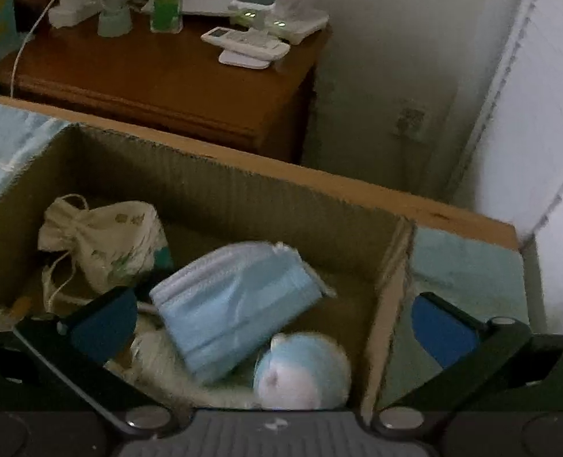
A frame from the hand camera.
The depth of the cloth drawstring pouch at (x=101, y=236) is 23.9 centimetres.
The blue face mask at (x=234, y=305) sits 21.8 centimetres from the camera.
The extra depth of the wooden nightstand at (x=177, y=86) over the point at (x=551, y=103) is 10.5 centimetres.
